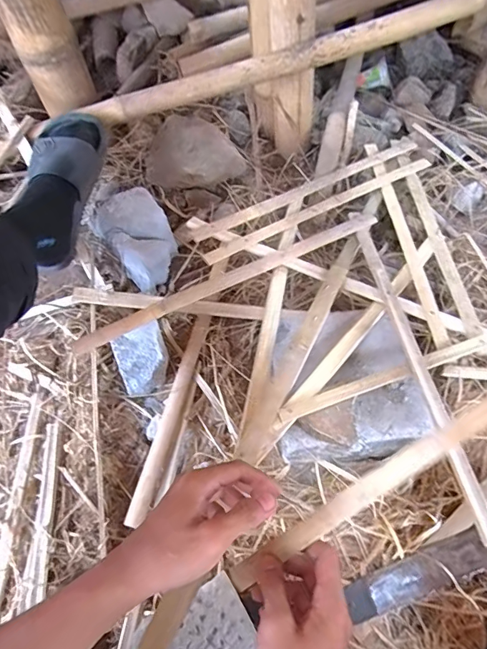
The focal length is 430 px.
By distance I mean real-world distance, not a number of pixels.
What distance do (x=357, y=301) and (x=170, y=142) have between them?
1.613ft

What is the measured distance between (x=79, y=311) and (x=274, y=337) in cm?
35.1

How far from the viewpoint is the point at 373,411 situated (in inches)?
21.74

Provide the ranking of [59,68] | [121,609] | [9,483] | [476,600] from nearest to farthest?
1. [121,609]
2. [476,600]
3. [9,483]
4. [59,68]

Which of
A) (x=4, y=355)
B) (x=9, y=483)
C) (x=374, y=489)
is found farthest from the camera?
(x=4, y=355)

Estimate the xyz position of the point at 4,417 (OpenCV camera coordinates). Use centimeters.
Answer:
(-36.0, 14.1, 64.8)

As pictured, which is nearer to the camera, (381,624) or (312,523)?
(312,523)

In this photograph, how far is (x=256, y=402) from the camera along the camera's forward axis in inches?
20.73

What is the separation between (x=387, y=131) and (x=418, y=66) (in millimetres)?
338

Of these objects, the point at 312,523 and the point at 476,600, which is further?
the point at 476,600

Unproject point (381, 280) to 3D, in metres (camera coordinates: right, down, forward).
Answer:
(0.209, -0.067, 0.650)

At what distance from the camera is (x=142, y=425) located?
25.25 inches

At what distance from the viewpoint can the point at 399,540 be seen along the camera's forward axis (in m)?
0.511

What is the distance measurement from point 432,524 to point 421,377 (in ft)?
0.570

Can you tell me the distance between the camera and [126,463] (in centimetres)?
61.6

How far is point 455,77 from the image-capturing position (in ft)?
3.788

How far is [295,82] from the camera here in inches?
32.65

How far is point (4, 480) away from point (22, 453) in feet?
0.147

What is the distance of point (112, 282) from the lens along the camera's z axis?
2.637ft

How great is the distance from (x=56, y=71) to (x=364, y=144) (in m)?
0.621

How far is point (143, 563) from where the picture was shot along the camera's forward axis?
1.063 ft

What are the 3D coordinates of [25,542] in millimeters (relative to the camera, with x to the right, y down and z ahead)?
(-280, 281, 554)

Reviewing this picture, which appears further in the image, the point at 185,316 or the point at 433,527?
the point at 185,316
